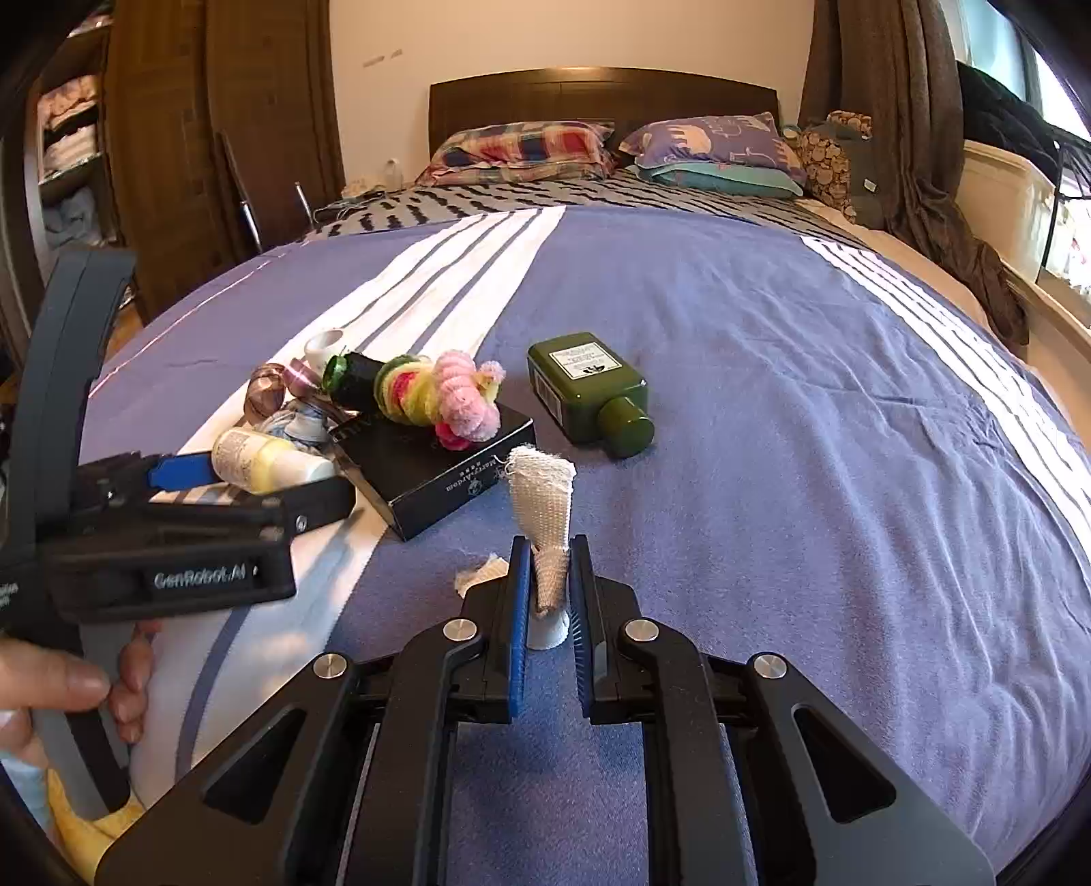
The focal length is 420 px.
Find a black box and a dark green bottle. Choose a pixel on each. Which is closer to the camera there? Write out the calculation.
Black box: pixel (414, 481), depth ≈ 15.0 cm
Dark green bottle: pixel (588, 389), depth ≈ 18.2 cm
Compare the depths: 15.0 < 18.2
Closer to the camera: black box
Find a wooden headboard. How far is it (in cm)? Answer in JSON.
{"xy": [631, 97], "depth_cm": 119.8}
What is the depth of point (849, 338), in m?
0.291
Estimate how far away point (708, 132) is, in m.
1.036
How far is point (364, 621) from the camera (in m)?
0.124
